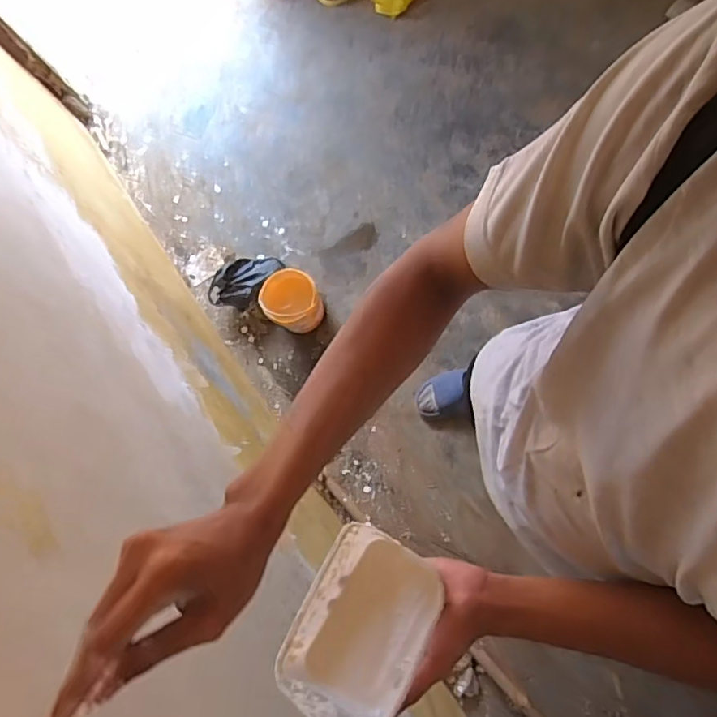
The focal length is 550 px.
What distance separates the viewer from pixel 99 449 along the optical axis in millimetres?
705

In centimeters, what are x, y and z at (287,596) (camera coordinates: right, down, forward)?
(-11.5, 39.1, 90.5)

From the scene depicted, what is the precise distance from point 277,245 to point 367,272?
313 millimetres

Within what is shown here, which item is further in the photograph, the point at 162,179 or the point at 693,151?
the point at 162,179

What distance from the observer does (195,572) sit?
330 mm

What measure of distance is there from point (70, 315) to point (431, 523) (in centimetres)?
105.5

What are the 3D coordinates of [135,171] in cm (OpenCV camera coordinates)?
(-73.2, -61.6, 184.9)

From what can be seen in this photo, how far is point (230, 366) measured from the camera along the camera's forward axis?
1.59m

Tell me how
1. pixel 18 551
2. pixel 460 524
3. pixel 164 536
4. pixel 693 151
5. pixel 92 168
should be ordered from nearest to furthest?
1. pixel 693 151
2. pixel 164 536
3. pixel 18 551
4. pixel 460 524
5. pixel 92 168

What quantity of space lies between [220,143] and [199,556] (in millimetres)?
1742

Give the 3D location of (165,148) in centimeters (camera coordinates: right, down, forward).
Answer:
(-63.6, -69.4, 184.5)

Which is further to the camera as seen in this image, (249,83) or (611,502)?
(249,83)

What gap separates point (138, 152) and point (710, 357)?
77.71 inches

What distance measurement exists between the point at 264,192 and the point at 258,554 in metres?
1.55

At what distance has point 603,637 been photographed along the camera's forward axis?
1.523 feet

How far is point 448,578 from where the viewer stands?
513 mm

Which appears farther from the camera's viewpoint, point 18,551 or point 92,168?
point 92,168

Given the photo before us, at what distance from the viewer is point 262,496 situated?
0.38 metres

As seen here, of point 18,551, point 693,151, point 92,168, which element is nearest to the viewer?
point 693,151

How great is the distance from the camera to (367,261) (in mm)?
1679

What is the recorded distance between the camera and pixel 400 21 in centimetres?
182.8

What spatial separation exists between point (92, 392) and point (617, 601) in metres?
0.69

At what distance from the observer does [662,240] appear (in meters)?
0.25
